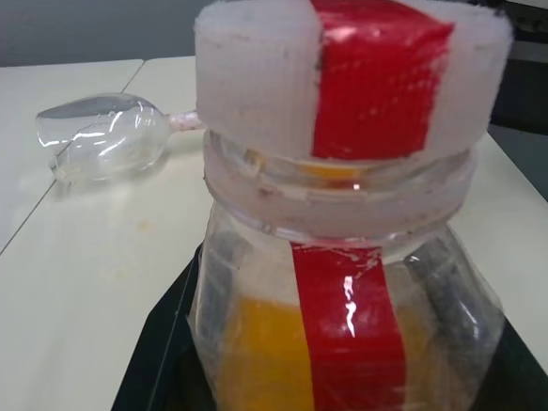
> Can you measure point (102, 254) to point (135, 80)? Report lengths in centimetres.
32.9 centimetres
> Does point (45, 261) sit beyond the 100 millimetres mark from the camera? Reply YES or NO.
YES
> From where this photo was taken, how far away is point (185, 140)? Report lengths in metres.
0.374 metres
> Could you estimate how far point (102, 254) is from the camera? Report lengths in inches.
10.6 inches
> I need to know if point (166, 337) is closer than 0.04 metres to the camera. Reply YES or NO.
NO
